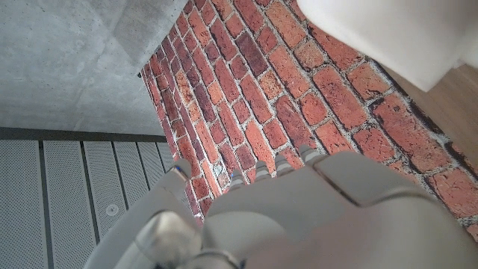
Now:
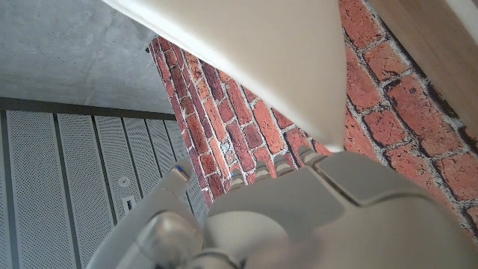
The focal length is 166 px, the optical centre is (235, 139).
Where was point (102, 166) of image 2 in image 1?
[89, 192]
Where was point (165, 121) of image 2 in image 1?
[158, 143]
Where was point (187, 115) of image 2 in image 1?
[179, 137]
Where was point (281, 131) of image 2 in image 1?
[274, 152]
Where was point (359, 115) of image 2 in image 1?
[348, 133]
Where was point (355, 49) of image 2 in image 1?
[338, 70]
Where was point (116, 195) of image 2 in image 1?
[103, 225]
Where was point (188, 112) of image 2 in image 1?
[179, 134]
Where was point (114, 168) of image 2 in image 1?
[102, 195]
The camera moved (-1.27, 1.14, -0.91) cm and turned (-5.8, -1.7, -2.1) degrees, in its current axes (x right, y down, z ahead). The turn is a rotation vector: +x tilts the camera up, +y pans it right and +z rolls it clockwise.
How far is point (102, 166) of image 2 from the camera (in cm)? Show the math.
In image 1: (89, 192)
Lens distortion: small
Corrected for the turn = (89, 192) rotated by (5.8, 1.7, 2.1) degrees = (99, 168)
Shift in x = 99 − 102 = -3 px, too small to triangulate
Depth ≈ 116.2 cm
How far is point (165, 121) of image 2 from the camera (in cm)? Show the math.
In image 1: (158, 143)
Lens distortion: small
Corrected for the turn = (158, 143) rotated by (5.8, 1.7, 2.1) degrees = (164, 124)
Shift in y = 124 − 121 = 3 px, too small to triangulate
Depth ≈ 174.6 cm
